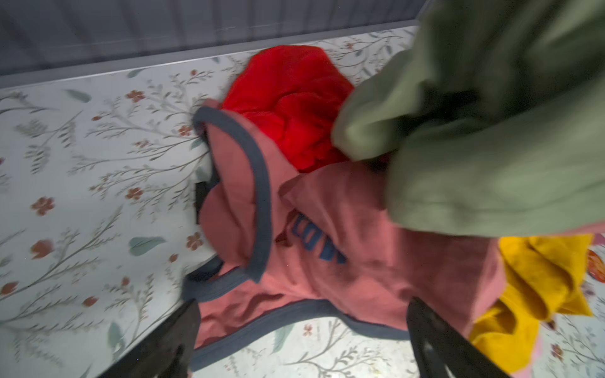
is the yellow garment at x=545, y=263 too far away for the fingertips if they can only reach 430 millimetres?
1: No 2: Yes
1
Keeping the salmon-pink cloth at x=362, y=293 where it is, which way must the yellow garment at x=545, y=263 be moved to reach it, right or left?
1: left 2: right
1
